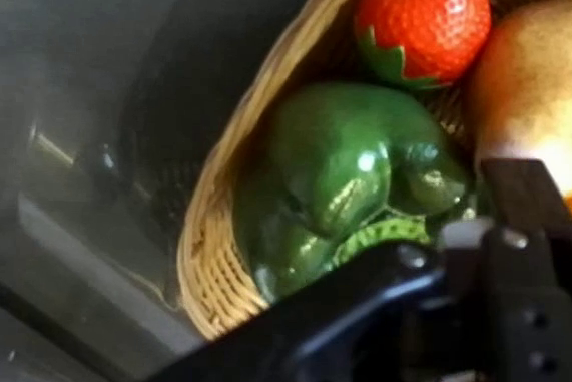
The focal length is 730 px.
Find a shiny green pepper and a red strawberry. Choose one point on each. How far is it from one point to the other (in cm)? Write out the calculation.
Shiny green pepper: at (345, 158), depth: about 21.0 cm
Red strawberry: at (428, 12), depth: about 21.9 cm
Offset in the image plane: about 5.0 cm
Depth offset = 21.9 - 21.0 = 0.9 cm
Distance = sqrt(offset in the image plane^2 + depth offset^2) = sqrt(5.0^2 + 0.9^2) = 5.1 cm
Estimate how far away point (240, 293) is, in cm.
28.5
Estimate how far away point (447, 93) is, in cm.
25.2
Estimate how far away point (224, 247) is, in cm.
26.9
